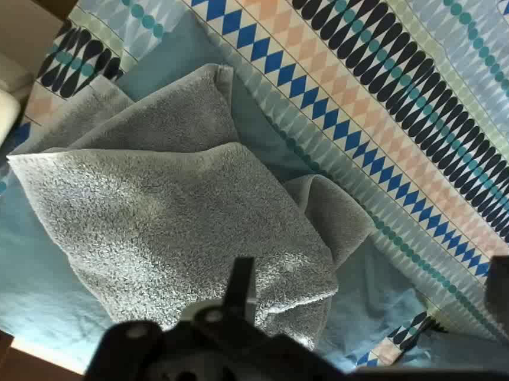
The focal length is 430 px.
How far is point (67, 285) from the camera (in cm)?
52.2
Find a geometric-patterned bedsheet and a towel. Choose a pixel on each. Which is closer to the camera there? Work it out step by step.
Geometric-patterned bedsheet: pixel (411, 92), depth ≈ 67.5 cm
Towel: pixel (159, 202), depth ≈ 46.9 cm
Comparison: 46.9 < 67.5
Closer: towel
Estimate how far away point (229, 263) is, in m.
0.482
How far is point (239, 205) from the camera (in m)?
0.520
